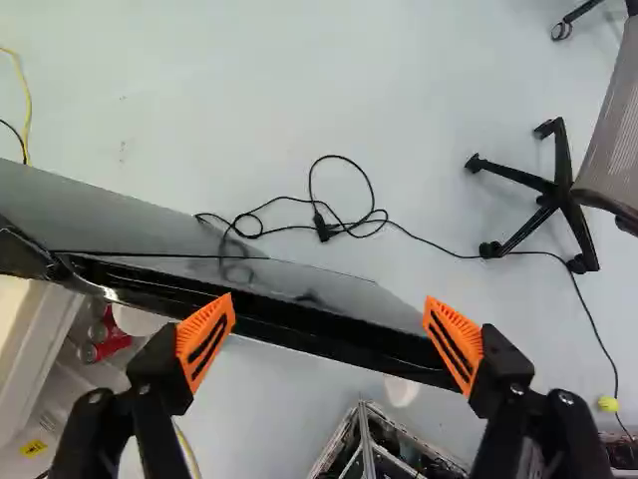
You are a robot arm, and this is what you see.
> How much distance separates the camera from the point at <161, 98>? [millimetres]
around 1137 millimeters
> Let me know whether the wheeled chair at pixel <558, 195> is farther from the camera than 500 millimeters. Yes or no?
yes
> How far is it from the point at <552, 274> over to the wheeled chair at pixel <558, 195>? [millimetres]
around 354 millimeters
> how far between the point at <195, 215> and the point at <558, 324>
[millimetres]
around 1653 millimeters
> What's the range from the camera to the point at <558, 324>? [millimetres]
around 980 millimeters
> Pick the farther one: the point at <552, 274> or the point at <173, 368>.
the point at <552, 274>
